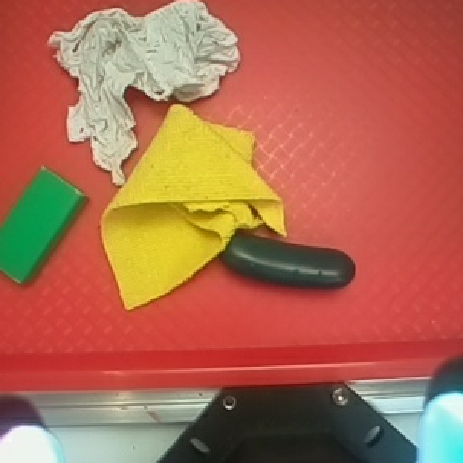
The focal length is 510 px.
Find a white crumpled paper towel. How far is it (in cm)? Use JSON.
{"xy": [139, 63], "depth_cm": 26.8}
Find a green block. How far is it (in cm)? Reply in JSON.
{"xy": [35, 225], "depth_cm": 27.1}
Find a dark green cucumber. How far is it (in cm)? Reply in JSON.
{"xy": [288, 263], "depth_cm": 26.2}
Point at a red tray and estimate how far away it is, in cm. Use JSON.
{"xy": [453, 109], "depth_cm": 29.5}
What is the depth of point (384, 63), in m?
0.30
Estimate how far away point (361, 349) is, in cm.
28.0
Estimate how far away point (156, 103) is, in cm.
28.7
